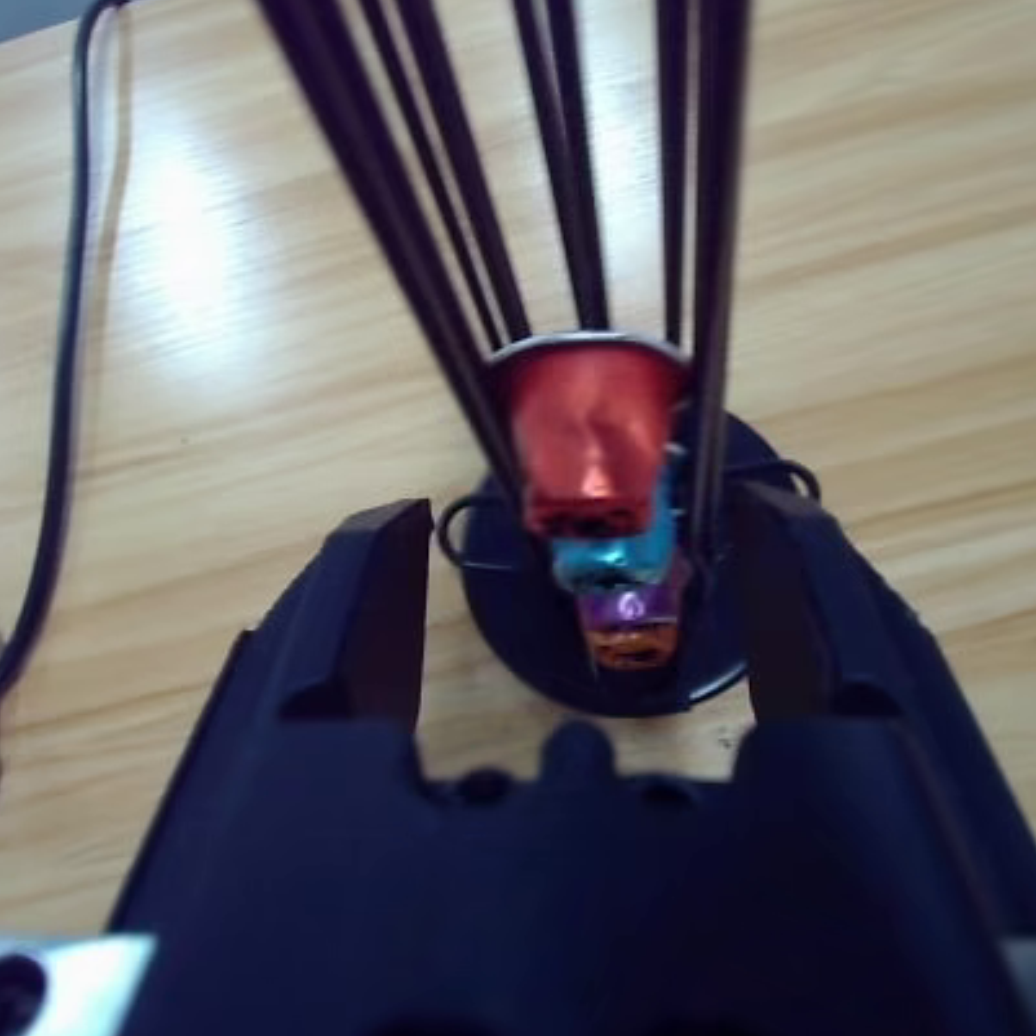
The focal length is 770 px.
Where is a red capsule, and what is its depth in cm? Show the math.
Position in the image: (590, 396)
Opposite edges: (591, 334), (591, 536)
Apparent size = 536 - 334 = 202 px
Physical size ≈ 3.0 cm
Distance = focal length * physical size / apparent size = 770 * 3.0 / 202 = 11.4 cm
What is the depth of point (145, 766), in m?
0.243
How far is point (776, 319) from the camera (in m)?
0.274
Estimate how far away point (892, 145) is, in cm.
29.6
